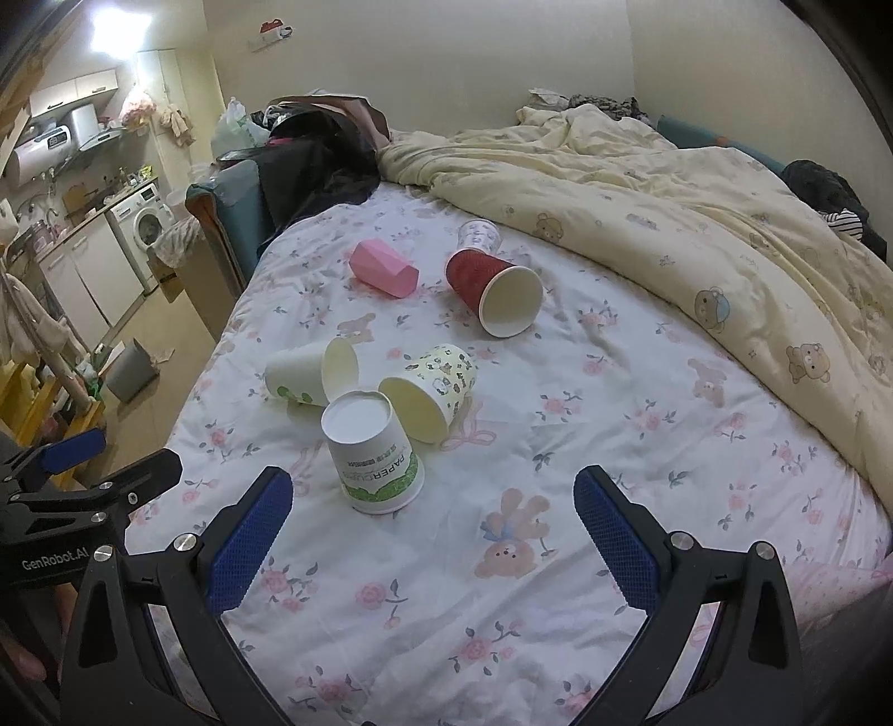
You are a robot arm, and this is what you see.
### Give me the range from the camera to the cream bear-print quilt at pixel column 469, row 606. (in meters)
~0.192 metres

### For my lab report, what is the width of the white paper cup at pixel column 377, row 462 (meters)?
~0.056 metres

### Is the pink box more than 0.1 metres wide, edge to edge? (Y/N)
N

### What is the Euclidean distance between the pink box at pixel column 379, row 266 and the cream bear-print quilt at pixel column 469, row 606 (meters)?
~0.416 metres

